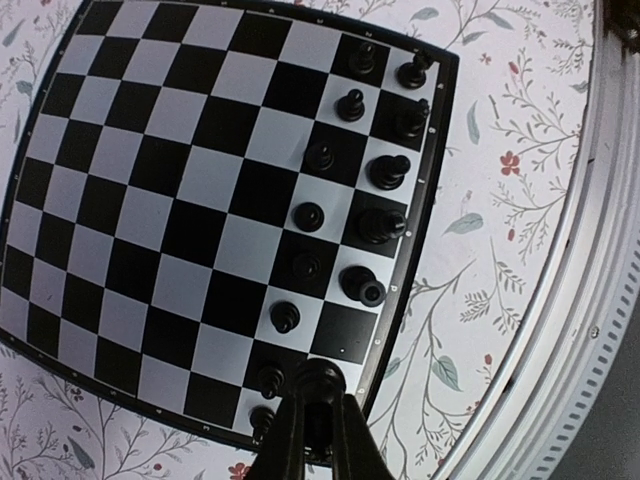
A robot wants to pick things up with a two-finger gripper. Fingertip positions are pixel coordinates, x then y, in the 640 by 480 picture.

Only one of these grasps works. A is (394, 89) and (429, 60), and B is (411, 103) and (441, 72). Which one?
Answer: A

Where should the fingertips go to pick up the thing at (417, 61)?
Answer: [[371, 83], [451, 66]]

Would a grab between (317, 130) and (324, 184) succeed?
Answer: Yes

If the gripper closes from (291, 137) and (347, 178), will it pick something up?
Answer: No

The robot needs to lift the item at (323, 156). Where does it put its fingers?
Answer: [[307, 126], [331, 190]]

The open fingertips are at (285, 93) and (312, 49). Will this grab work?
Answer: No

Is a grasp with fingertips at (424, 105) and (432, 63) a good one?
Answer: No

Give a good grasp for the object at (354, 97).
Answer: [[344, 132], [359, 85]]

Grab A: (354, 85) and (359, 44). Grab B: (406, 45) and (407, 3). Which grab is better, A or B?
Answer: A

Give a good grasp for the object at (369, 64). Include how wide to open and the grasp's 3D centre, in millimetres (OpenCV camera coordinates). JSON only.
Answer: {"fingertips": [[342, 44], [383, 82]], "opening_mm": 34, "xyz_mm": [27, -100, 180]}

